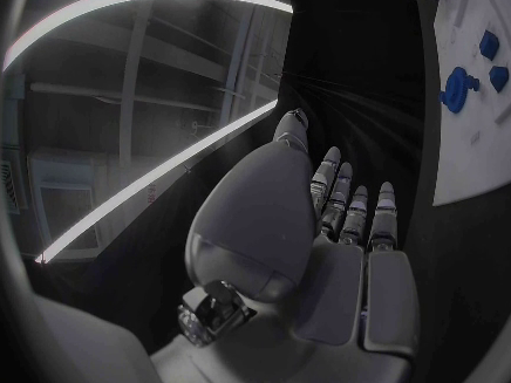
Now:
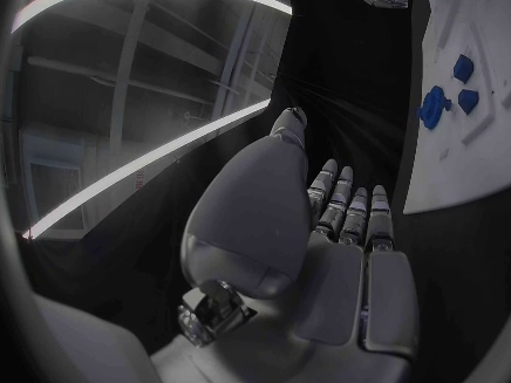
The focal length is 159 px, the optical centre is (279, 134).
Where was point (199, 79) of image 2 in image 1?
[204, 87]
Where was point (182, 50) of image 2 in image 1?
[185, 61]
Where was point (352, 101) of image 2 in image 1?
[360, 92]
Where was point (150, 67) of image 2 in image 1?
[154, 81]
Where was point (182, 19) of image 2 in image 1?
[182, 30]
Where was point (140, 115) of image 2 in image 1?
[147, 129]
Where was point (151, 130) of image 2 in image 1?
[160, 143]
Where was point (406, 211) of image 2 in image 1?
[436, 202]
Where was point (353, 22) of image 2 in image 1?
[355, 13]
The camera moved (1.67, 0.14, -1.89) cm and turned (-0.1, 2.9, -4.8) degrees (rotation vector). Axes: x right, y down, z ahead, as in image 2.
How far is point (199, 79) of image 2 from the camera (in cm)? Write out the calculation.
Same point in image 1: (204, 87)
Lens distortion: too large to triangulate
Depth ≈ 218.6 cm
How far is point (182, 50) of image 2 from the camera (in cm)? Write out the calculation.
Same point in image 1: (185, 61)
Lens distortion: too large to triangulate
Depth ≈ 179.3 cm
